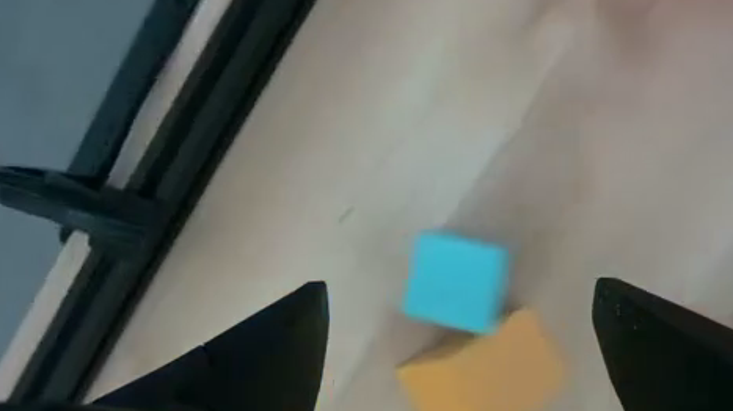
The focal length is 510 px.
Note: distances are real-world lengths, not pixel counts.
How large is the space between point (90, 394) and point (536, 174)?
222 mm

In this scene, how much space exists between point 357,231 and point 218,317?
0.073 metres

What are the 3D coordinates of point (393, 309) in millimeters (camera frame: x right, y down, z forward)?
(11, 42, 203)

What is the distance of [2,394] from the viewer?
0.237 metres

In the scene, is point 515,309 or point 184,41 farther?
point 184,41

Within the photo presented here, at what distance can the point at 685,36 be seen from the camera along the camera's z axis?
0.560 ft

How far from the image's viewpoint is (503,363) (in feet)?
0.562

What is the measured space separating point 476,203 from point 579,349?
0.067m

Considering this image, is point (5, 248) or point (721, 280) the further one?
point (5, 248)

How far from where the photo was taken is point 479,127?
0.192 metres

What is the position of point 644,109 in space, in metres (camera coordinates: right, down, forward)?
(0.100, -0.035, 0.175)

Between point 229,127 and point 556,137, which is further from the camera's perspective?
point 229,127

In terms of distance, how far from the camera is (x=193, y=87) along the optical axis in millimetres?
213

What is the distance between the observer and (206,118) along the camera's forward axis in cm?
21.1

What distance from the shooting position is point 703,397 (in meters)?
0.066

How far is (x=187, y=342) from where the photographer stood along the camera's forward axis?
0.230 metres

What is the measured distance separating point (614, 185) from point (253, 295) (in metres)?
0.151
